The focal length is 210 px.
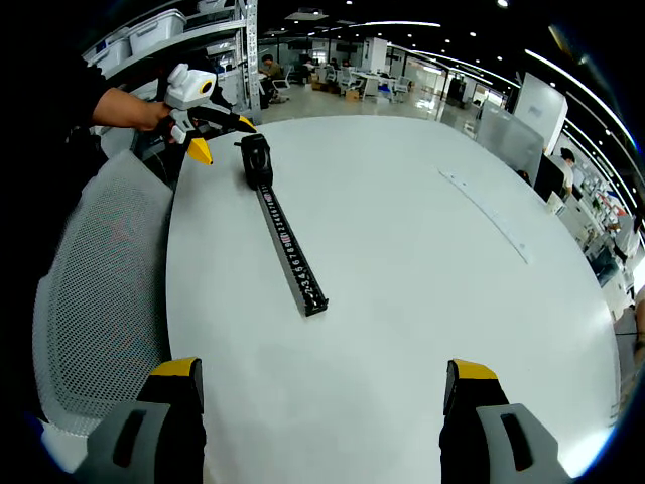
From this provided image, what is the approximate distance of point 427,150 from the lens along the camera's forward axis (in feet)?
1.513

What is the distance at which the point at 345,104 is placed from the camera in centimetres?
309.9

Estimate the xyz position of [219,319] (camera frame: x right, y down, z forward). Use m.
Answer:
(-0.115, 0.068, 0.203)

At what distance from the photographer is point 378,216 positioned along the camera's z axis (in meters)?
0.301

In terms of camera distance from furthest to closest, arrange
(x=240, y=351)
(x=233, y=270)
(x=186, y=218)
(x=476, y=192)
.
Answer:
(x=476, y=192) → (x=186, y=218) → (x=233, y=270) → (x=240, y=351)

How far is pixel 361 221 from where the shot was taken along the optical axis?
11.56 inches

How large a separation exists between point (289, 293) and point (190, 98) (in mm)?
338

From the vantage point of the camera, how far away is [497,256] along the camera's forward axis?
0.878ft

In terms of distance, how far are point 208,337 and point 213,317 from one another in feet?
0.078

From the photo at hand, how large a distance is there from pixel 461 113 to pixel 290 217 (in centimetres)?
504.6

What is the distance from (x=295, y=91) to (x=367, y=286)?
5269 millimetres

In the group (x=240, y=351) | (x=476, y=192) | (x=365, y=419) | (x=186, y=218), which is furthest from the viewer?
(x=476, y=192)

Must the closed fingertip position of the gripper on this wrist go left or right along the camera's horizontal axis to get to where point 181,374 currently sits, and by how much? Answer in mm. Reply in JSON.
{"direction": "left", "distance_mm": 74}

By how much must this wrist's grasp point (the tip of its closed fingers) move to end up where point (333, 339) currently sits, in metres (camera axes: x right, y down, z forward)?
(0.003, 0.020, 0.073)

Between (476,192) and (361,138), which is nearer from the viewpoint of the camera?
(476,192)

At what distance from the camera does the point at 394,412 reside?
6.08 inches

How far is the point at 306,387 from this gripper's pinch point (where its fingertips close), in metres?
0.077

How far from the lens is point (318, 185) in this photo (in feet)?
1.114

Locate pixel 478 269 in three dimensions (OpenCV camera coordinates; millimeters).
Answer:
(221, 20, 251)

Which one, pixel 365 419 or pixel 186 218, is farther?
pixel 186 218

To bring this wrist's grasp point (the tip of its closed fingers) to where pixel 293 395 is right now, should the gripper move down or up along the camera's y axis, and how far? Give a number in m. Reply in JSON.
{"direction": "down", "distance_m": 0.066}

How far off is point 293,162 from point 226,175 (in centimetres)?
13.4

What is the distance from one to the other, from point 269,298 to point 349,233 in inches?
5.21

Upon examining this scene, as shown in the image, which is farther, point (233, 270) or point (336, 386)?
point (233, 270)

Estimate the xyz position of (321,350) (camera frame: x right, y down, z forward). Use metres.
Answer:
(-0.003, 0.091, 0.192)

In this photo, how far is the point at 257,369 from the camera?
0.176m

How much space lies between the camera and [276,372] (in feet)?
0.578
